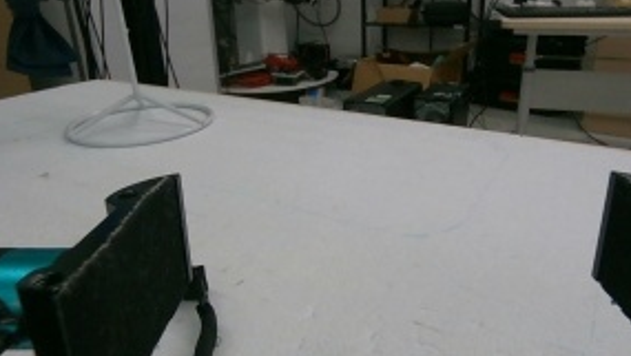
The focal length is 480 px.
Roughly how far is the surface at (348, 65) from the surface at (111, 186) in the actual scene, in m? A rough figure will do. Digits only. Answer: 3.0
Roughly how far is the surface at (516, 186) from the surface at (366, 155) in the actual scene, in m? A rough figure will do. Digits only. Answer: 0.1
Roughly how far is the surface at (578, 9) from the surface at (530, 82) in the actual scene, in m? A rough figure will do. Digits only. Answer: 0.4
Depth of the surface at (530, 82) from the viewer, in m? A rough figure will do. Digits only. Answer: 1.7
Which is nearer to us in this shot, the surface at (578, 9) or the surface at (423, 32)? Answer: surface at (578, 9)
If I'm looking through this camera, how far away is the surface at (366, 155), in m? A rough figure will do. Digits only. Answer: 0.4
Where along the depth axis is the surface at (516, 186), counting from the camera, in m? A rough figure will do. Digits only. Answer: 0.3
